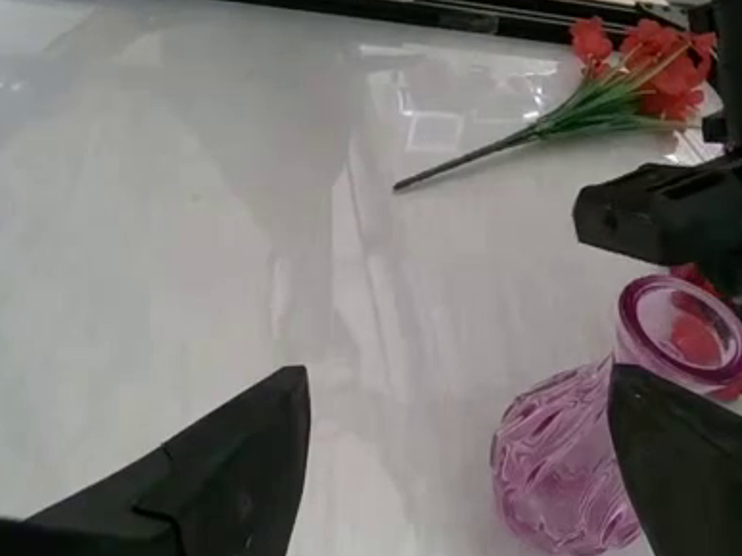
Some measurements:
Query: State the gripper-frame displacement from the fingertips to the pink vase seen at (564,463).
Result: right by 1.7 inches; down by 2.7 inches; forward by 3.0 inches
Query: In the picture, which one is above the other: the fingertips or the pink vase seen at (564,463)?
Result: the fingertips
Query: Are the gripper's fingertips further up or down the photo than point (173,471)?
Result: up
